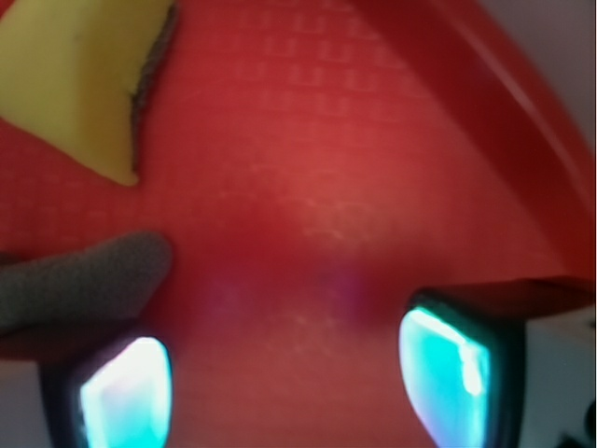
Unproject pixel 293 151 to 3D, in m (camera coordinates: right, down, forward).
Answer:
(0.003, -0.023, 0.093)

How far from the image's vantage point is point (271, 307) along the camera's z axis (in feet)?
0.31

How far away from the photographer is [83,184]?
0.306 ft

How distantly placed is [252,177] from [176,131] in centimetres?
2.7

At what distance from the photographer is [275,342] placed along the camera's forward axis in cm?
9.4

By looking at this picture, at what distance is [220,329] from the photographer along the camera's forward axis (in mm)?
94

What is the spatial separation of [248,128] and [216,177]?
0.02 meters

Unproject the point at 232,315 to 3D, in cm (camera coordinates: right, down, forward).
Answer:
(-1.6, 2.7, 9.4)

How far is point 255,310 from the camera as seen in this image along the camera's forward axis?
0.09 m

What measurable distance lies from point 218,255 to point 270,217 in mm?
19

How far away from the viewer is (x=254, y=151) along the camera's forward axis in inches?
3.66

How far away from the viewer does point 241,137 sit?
93 mm

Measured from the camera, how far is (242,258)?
0.09m

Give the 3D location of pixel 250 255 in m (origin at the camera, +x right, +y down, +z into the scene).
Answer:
(-0.010, 0.008, 0.094)

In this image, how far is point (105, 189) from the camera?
93 millimetres
